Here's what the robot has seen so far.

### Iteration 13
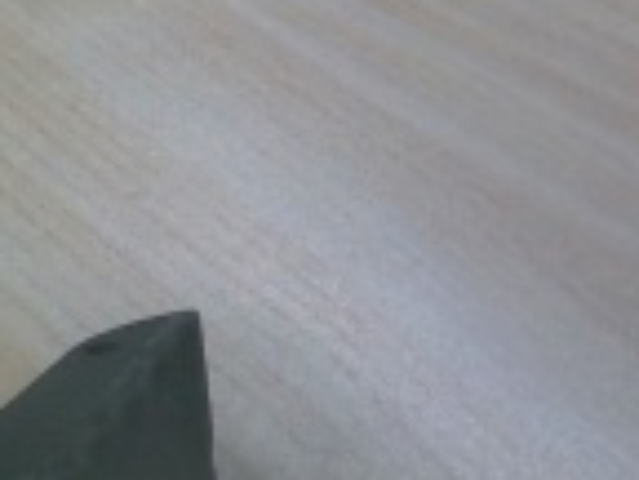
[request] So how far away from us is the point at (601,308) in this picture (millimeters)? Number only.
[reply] 110
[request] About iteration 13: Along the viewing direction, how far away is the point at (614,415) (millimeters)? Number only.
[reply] 102
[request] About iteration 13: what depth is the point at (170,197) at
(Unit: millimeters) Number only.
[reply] 129

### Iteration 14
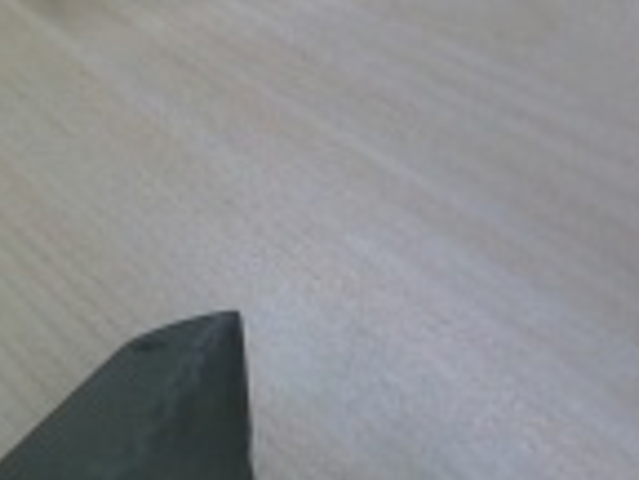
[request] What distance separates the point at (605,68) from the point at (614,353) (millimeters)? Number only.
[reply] 49
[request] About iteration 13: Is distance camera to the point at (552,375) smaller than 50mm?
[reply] no
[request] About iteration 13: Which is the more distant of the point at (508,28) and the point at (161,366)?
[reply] point at (508,28)
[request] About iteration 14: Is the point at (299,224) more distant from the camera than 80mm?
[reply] yes
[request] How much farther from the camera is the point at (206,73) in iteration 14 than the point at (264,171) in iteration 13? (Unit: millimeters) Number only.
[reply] 32
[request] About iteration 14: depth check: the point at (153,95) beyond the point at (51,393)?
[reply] yes
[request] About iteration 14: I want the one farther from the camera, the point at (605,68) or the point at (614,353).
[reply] point at (605,68)
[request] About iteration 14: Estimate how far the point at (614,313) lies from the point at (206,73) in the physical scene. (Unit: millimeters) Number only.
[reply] 78
